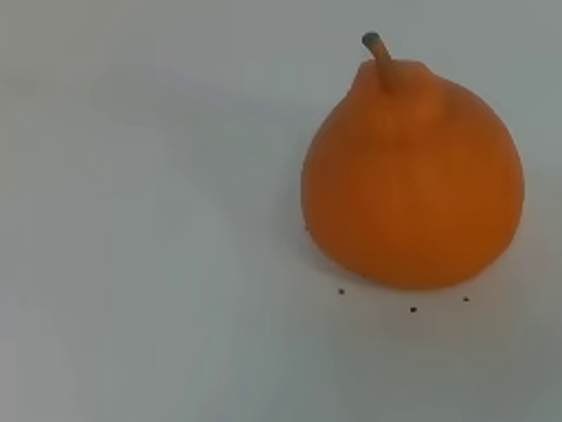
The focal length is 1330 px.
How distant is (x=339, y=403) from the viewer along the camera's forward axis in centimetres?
46.5

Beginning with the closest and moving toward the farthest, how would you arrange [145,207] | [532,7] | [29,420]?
[29,420] → [145,207] → [532,7]

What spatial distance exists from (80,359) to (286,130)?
0.140m

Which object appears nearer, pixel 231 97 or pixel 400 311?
pixel 400 311

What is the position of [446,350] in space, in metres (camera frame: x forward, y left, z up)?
(0.478, -0.059, -0.050)

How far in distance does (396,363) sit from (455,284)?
0.141ft

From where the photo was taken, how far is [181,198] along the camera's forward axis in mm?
545

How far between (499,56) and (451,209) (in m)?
0.150

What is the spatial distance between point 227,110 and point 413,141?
0.139m

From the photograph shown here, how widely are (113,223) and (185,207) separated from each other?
0.094 feet

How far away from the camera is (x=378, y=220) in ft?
1.547

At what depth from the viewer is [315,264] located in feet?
1.687

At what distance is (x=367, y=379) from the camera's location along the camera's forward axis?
1.549 feet

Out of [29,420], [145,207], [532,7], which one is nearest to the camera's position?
[29,420]

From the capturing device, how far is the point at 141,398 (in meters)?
0.474

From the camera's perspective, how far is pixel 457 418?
0.456 m

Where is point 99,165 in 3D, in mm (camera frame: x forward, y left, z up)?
(563, 73, 18)

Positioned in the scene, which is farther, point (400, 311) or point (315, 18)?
point (315, 18)

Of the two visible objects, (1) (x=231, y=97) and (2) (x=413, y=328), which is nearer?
(2) (x=413, y=328)

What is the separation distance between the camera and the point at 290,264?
515 mm

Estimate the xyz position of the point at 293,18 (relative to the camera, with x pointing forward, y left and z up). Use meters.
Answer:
(0.627, -0.006, 0.088)

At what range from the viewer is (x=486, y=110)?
1.630 feet

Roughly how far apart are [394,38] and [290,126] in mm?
74
